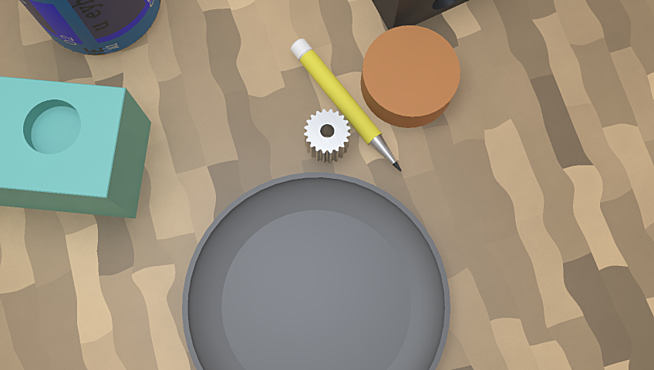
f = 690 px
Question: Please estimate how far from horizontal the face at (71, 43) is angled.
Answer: 90 degrees.

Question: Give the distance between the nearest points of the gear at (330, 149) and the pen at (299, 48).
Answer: 4 mm.

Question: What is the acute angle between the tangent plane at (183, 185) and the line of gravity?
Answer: 90 degrees.

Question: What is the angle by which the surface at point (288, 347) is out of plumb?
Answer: 90 degrees.

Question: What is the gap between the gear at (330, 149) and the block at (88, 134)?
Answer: 91 mm.

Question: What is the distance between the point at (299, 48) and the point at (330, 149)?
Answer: 69 mm.

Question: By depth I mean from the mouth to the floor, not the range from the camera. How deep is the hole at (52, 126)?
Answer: 10 mm.

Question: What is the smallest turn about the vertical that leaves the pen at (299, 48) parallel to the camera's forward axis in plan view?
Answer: 40 degrees.

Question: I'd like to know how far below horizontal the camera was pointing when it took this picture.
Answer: 76 degrees.

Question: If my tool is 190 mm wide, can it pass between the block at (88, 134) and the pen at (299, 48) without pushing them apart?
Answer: No.

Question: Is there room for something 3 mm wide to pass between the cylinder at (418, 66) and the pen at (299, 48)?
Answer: Yes.

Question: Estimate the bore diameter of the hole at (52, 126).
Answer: 29 mm.

